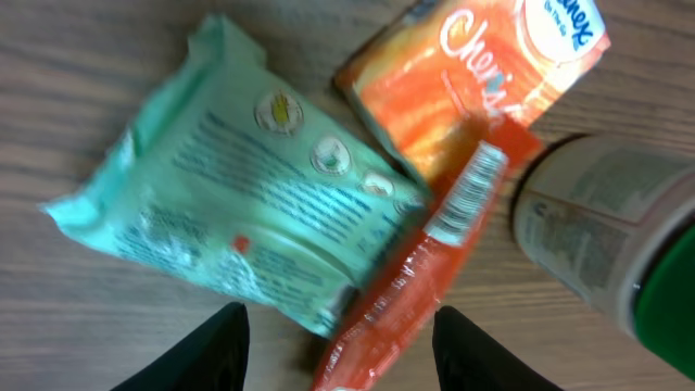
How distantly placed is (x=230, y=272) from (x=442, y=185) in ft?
0.242

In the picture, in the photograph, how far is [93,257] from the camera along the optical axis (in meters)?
0.123

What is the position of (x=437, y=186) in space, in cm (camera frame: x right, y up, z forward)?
(3.1, 0.3, 11.7)

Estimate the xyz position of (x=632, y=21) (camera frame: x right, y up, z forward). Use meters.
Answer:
(0.118, 0.071, 0.143)

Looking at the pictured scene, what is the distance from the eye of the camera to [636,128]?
0.547 feet

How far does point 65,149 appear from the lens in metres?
0.107

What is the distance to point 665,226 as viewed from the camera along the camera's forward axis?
4.20 inches

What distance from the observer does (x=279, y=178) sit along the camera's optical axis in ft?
0.329

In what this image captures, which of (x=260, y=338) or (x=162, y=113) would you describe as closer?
(x=162, y=113)

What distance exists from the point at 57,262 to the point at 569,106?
208mm

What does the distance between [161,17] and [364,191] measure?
3.07 inches

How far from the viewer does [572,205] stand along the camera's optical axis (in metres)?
0.134

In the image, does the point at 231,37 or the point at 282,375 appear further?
the point at 282,375

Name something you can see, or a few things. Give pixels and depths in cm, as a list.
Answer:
- teal packet (229, 206): 10.1 cm
- green-lidded jar (608, 239): 11.9 cm
- red stick pack (434, 273): 12.3 cm
- orange packet (478, 65): 10.5 cm

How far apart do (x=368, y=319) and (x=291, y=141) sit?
71 mm

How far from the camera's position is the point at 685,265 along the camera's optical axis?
0.101 metres

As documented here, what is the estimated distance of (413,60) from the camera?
0.100 metres

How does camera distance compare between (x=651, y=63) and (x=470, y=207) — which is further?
(x=651, y=63)
